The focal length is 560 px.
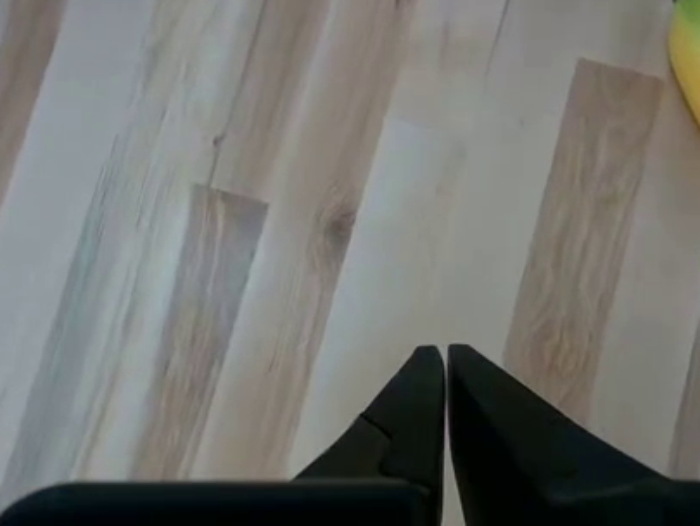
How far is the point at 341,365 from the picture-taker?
276 mm

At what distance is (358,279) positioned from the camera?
0.918 feet

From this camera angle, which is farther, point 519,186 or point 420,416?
point 519,186

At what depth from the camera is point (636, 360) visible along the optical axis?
0.267 metres

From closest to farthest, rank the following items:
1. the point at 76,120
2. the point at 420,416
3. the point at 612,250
the point at 420,416
the point at 612,250
the point at 76,120

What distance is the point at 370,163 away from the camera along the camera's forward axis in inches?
11.24

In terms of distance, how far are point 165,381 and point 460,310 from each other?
15.0cm

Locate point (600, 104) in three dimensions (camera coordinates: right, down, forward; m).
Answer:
(0.129, -0.082, 0.280)

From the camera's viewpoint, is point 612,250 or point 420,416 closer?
point 420,416

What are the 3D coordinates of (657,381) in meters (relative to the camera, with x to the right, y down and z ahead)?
(0.153, 0.059, 0.265)

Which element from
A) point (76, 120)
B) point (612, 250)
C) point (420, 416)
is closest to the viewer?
point (420, 416)

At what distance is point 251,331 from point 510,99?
17.6 cm

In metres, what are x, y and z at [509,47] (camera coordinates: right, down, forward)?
(0.083, -0.112, 0.287)

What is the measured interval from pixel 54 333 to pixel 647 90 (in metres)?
0.325

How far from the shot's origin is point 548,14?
28.7 cm

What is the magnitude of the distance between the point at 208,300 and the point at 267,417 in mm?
65

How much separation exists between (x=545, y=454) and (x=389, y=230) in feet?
0.730

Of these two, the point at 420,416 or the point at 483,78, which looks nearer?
the point at 420,416

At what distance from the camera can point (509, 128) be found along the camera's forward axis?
282mm

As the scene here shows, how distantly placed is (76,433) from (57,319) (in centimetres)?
5.7

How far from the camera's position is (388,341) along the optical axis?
0.905 ft

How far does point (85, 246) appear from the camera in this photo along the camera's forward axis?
0.291m

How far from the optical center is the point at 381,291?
0.278 metres
